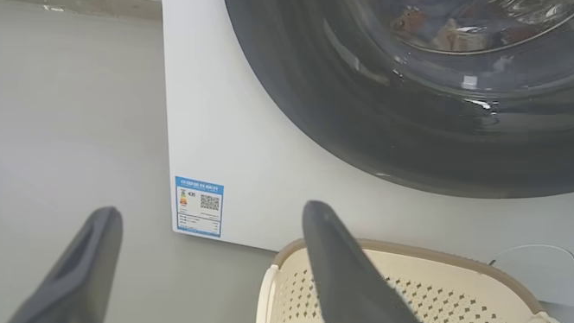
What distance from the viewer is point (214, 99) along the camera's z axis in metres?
0.444

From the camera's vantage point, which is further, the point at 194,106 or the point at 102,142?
the point at 102,142

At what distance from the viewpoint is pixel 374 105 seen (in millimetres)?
407

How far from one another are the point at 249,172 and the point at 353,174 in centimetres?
12.0

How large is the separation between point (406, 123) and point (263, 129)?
0.147 meters

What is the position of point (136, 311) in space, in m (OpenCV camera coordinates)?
(-0.190, 0.190, 0.518)

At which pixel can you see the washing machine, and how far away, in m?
(224,123), 0.465 m

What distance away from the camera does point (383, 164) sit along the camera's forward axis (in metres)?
0.437

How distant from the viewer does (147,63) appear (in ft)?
3.160

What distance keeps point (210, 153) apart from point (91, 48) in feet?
2.260

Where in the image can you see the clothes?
(440, 28)

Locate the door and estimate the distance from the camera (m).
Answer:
[328,98], 0.403 m

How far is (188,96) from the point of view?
44.3 centimetres

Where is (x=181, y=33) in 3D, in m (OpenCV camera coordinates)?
(-0.103, -0.125, 0.394)

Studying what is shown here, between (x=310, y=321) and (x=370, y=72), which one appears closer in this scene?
(x=370, y=72)

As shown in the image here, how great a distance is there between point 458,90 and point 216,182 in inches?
11.39

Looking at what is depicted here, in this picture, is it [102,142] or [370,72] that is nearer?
[370,72]

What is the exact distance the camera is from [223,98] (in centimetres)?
44.1

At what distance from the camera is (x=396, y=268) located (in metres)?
0.494

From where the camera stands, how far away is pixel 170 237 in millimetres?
613
